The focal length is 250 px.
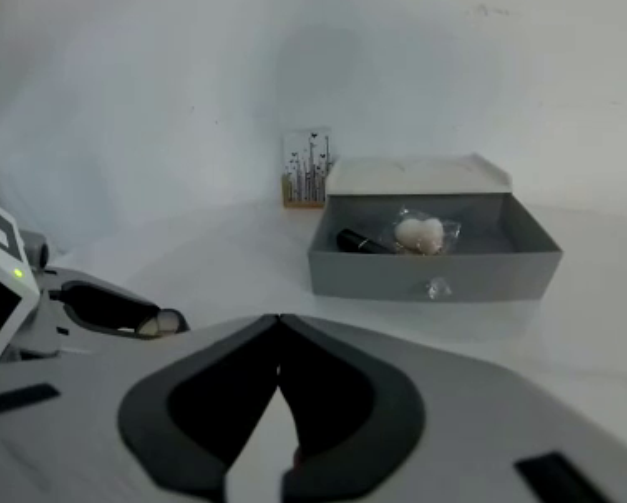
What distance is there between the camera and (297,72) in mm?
355

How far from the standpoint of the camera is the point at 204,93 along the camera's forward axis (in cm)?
40.4

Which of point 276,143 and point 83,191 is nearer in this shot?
point 276,143

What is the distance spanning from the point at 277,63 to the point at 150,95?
1.080 feet

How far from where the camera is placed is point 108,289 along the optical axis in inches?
7.06

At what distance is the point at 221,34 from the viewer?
33.1 centimetres

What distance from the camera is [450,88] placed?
12.76 inches

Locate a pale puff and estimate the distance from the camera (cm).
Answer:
[417, 231], 28.6 cm

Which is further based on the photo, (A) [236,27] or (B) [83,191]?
(B) [83,191]

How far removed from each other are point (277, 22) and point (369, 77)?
7.39 inches

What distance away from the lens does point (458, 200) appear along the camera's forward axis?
29.9 cm

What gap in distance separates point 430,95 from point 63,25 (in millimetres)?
1030

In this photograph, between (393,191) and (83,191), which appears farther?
(83,191)

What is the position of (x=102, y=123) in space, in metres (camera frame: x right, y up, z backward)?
(-0.598, 0.333, -0.493)

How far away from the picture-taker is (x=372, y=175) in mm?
351

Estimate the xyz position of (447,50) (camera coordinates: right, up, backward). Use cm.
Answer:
(22.2, 29.3, -29.1)

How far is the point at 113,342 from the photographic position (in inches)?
5.18

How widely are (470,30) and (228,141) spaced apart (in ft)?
1.580

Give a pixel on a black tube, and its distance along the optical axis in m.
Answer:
[360, 243], 0.296 m
